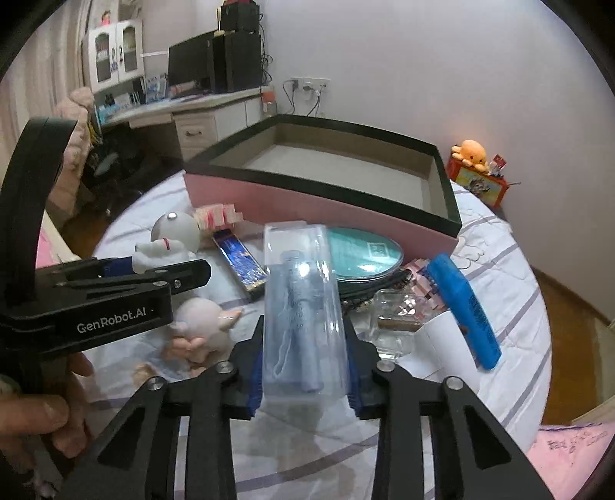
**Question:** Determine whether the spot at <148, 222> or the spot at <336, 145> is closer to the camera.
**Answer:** The spot at <148, 222> is nearer.

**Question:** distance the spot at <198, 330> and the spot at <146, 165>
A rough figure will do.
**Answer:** Roughly 2.51 m.

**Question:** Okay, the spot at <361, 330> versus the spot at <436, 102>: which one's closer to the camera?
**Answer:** Should be the spot at <361, 330>.

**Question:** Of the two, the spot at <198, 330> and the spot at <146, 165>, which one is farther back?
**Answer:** It would be the spot at <146, 165>.

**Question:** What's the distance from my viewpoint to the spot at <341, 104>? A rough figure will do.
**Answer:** 1.11 m.

